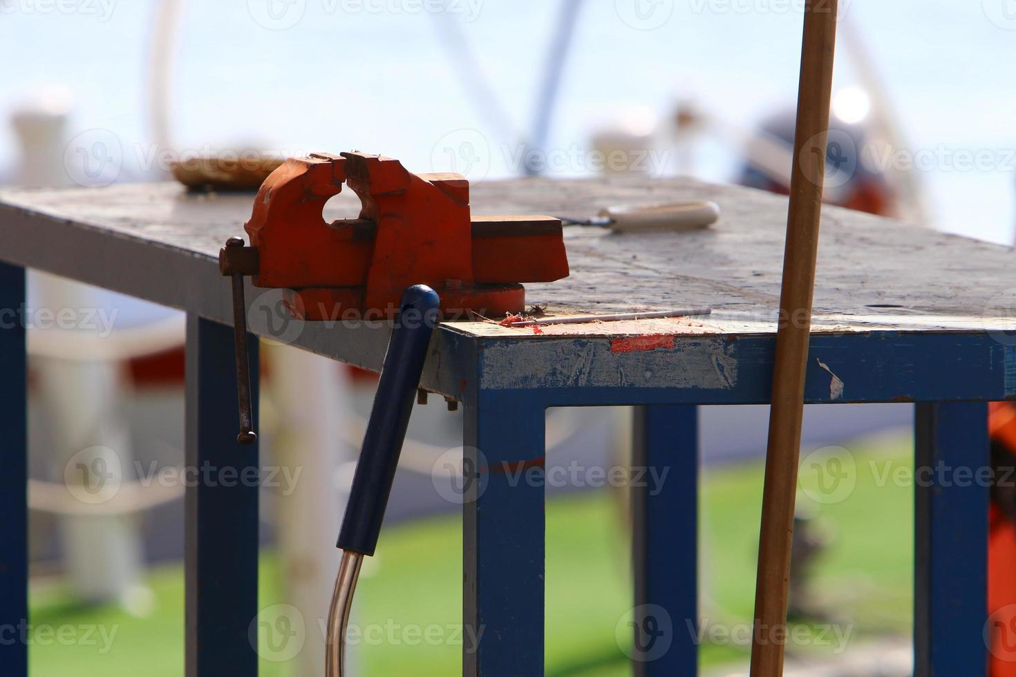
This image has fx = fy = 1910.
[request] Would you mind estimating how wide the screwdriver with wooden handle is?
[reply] 3 cm
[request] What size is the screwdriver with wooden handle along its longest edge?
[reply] 18 cm
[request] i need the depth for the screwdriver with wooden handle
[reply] 224 cm
